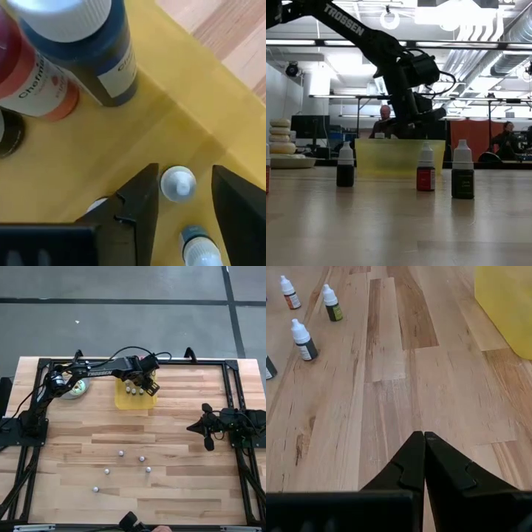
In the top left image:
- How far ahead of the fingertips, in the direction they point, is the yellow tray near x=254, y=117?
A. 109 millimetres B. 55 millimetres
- B. 55 millimetres
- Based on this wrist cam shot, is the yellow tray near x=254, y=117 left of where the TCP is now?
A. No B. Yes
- A. No
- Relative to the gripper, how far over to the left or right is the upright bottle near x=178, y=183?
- left 6 millimetres
